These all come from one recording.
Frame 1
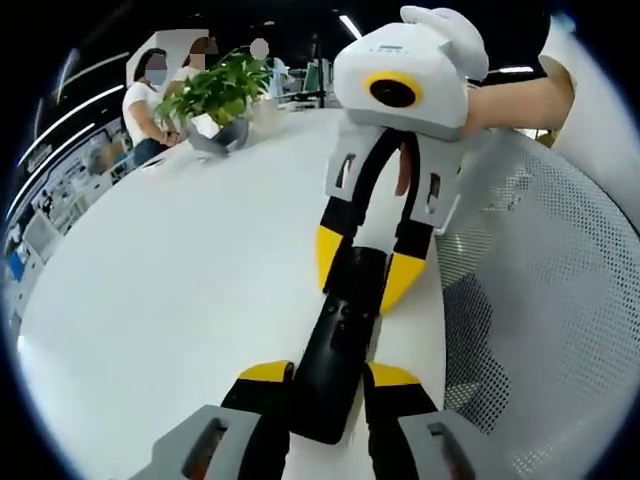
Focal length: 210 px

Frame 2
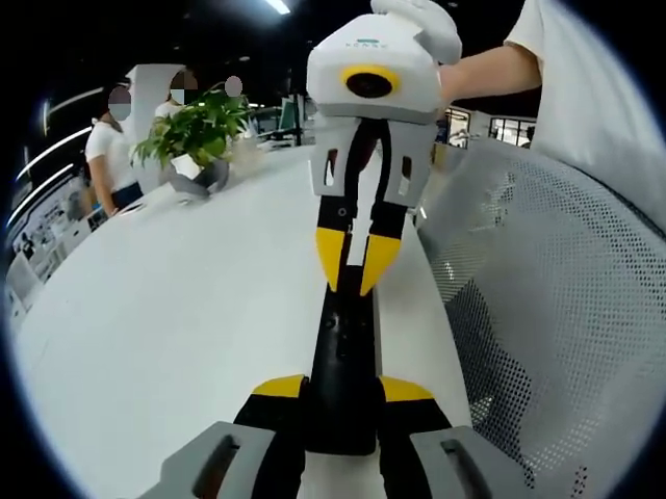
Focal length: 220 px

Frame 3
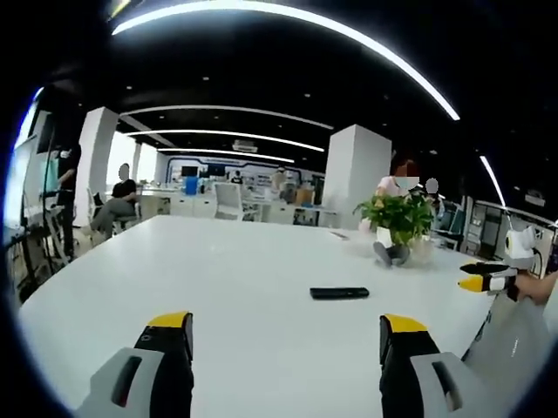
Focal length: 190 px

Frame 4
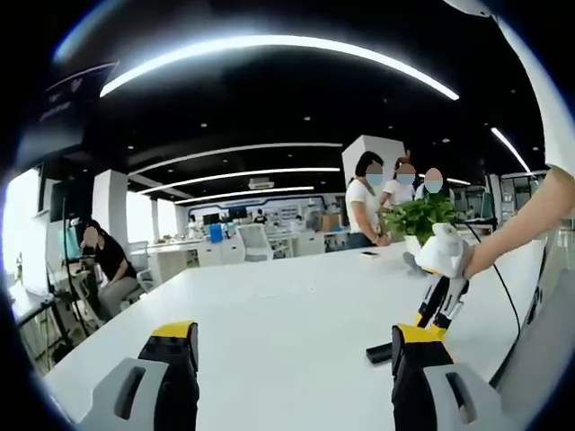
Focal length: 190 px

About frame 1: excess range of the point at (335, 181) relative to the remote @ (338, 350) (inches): 1.0
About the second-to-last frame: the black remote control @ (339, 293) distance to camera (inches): 15.6
